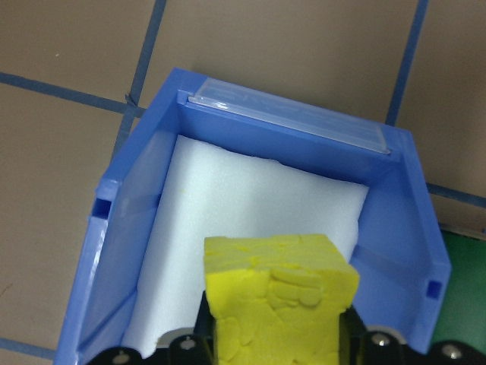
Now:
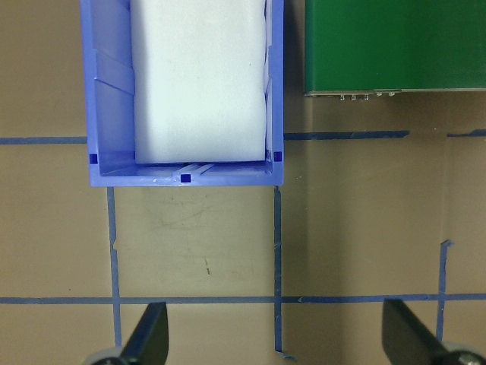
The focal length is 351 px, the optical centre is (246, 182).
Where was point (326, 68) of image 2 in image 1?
out of view
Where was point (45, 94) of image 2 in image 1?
out of view
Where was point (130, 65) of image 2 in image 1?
[135, 286]
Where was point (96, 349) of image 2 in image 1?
out of view
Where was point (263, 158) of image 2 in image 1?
out of view
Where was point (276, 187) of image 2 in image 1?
out of view
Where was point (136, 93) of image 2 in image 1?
[130, 327]
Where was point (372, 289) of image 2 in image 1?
out of view
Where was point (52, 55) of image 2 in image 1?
[22, 215]
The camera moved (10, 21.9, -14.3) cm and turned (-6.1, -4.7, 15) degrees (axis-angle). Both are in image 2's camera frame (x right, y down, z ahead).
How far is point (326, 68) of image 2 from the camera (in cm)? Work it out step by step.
In image 1: out of view, so can't triangulate
Depth ≈ 40.1 cm
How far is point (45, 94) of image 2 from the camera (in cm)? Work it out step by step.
In image 1: out of view, so can't triangulate
Depth ≈ 49.1 cm
